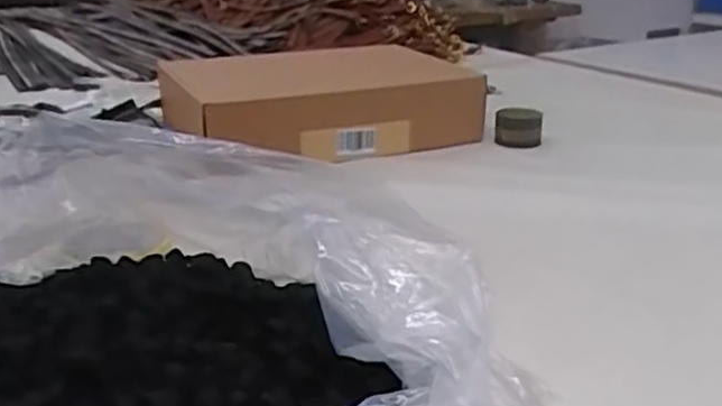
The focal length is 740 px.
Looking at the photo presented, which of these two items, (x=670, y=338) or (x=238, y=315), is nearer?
(x=238, y=315)

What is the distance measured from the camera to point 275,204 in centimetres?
46.4

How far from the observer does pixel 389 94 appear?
0.870 meters

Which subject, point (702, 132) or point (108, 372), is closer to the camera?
point (108, 372)

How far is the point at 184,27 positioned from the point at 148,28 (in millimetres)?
85

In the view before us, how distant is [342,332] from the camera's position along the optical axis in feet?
1.216

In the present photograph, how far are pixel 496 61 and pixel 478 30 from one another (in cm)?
99.7

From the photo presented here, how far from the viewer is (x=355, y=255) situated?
383 millimetres

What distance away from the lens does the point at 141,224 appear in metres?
0.536

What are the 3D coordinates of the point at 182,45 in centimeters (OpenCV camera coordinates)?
(-38.6, -34.0, 160.4)

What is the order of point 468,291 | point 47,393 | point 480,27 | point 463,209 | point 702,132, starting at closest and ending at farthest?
point 468,291 → point 47,393 → point 463,209 → point 702,132 → point 480,27

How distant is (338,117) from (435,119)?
129mm

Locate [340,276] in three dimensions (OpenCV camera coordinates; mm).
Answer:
(-11, 37, 378)

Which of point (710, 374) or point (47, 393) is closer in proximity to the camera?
point (47, 393)

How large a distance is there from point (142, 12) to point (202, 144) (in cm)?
134.3

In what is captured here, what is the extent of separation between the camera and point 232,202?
1.656ft

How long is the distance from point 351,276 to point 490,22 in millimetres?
2141

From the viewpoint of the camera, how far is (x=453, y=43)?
4.780ft

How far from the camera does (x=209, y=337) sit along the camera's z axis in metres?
0.430

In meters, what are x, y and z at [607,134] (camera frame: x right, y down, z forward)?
(0.305, -0.085, 0.919)

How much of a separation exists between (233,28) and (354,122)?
1.054 meters

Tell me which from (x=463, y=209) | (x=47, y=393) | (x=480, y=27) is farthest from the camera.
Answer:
(x=480, y=27)

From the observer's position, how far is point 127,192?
52.1cm
